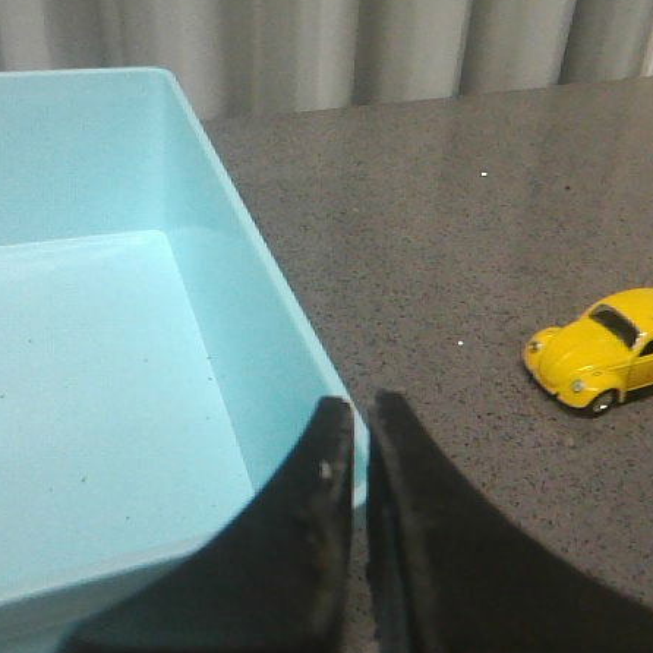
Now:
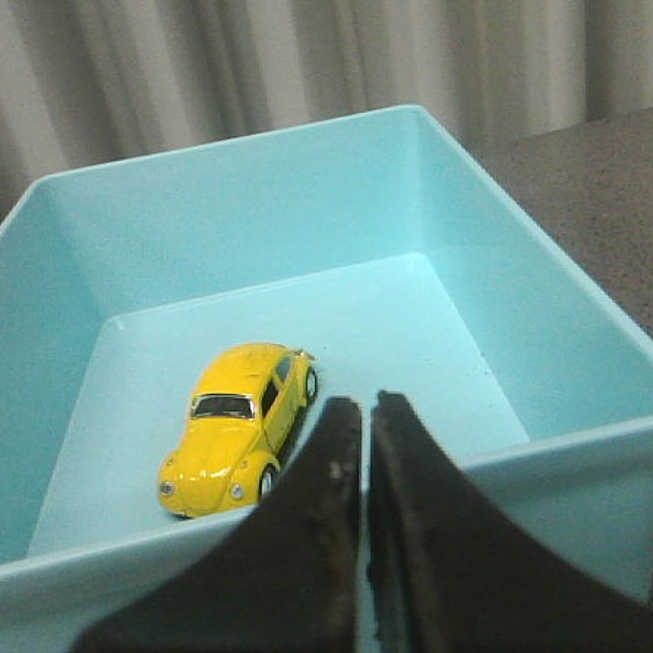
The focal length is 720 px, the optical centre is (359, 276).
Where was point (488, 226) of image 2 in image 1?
[221, 231]
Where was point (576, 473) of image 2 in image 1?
hidden
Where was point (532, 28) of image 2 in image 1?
[307, 0]
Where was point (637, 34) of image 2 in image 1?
[407, 26]
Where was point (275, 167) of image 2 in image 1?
out of view
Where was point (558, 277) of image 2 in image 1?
[278, 311]
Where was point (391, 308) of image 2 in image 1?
[117, 295]
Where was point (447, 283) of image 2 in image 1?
[182, 273]
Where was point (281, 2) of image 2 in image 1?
out of view
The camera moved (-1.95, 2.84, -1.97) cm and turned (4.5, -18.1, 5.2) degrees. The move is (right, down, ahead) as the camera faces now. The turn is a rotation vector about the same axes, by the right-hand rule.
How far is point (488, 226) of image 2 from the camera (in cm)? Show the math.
Same point in image 1: (221, 231)
Lens distortion: small
Without the rotation = (221, 231) rotated by (-4.5, 18.1, -5.2) degrees = (450, 290)
Shift in y = 290 - 226 = 64 px
Pixels from centre = 290 - 276 = 14 px
Depth = (focal length · move down - pixels from centre · move ahead) / shift = (720 · 2.84 - 14 · (-1.97)) / 64 = (2044.8 - (-27.58)) / 64 = 2072.38 / 64 = 32.4 cm
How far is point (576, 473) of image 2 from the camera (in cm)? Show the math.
Same point in image 1: hidden, so can't triangulate
Depth by eye ≈ 17.6 cm
